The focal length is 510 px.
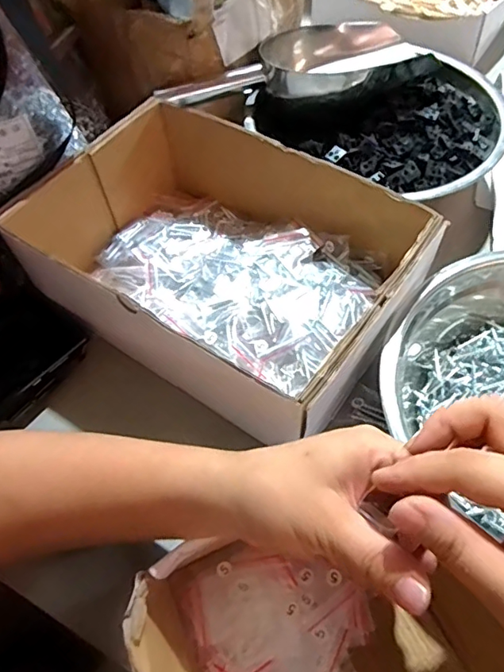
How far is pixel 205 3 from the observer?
446mm

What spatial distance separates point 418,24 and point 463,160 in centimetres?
25.9

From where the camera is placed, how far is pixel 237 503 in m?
0.255

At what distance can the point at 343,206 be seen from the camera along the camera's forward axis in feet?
1.445

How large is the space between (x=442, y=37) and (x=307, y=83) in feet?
0.819

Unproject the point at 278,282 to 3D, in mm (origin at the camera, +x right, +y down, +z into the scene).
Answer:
(22, -43, 417)

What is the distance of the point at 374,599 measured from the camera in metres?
0.328

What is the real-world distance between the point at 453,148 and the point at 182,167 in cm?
26.2

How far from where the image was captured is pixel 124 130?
46.3 cm

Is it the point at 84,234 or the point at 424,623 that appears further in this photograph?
the point at 84,234

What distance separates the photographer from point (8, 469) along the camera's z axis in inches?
11.79

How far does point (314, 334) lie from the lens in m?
0.391

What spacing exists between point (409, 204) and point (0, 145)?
316mm

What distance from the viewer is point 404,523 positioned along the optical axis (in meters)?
0.213

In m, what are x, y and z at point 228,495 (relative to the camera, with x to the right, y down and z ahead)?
(-0.012, 0.081, 0.258)

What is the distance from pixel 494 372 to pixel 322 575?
20.5 cm

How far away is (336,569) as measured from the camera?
12.82 inches

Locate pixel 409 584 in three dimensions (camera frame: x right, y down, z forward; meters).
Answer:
(0.068, 0.107, 0.214)

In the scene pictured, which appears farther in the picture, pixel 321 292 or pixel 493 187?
pixel 493 187

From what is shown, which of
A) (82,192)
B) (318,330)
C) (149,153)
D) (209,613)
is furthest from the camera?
(149,153)

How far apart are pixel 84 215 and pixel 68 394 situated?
0.513 feet

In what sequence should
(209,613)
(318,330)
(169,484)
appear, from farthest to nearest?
1. (318,330)
2. (209,613)
3. (169,484)

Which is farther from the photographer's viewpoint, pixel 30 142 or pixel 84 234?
pixel 84 234
